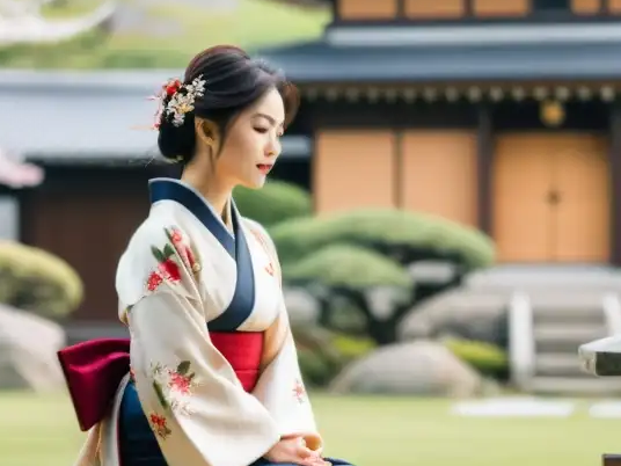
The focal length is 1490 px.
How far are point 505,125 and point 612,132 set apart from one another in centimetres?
157

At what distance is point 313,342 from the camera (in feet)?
55.5

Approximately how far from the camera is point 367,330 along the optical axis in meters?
17.5

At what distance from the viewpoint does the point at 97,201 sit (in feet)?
75.2

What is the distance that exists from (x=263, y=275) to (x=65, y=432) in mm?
7145

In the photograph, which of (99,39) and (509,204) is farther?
(99,39)

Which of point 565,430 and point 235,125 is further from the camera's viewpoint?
point 565,430

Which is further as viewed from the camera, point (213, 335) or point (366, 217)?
point (366, 217)

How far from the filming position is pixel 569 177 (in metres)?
20.6

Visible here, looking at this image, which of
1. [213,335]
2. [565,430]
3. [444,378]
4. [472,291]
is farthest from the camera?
[472,291]

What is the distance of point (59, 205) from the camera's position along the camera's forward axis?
2302cm

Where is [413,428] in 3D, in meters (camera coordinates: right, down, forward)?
(0.79, 1.51, 11.58)

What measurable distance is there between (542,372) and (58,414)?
17.6 ft

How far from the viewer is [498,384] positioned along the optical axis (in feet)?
52.3

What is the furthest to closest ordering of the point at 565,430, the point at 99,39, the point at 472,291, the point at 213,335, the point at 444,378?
the point at 99,39, the point at 472,291, the point at 444,378, the point at 565,430, the point at 213,335

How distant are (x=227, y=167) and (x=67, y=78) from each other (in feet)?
71.8

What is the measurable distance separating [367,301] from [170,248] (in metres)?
12.9

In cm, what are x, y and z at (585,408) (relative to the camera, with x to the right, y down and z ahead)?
(249, 159, 1347)

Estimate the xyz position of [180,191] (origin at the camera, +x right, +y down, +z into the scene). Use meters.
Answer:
(-0.39, -0.12, 4.51)

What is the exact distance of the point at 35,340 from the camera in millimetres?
16752

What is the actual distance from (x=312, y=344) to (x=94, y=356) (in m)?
12.3

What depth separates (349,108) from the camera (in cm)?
2023

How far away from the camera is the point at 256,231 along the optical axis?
4.79 m
